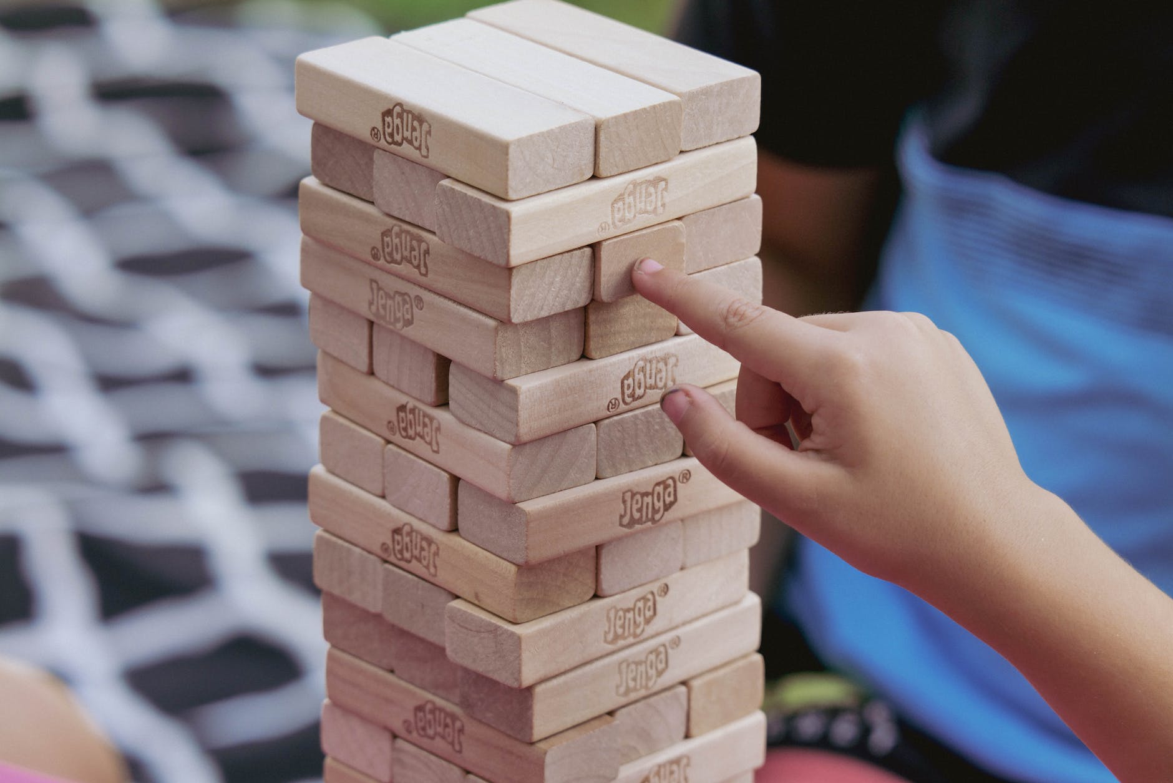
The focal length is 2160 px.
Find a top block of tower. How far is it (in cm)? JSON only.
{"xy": [445, 117], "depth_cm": 48.4}
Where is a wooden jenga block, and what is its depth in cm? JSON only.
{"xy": [594, 204], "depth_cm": 48.9}
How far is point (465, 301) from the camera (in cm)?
49.4
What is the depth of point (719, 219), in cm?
51.8
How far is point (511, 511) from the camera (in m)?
0.50
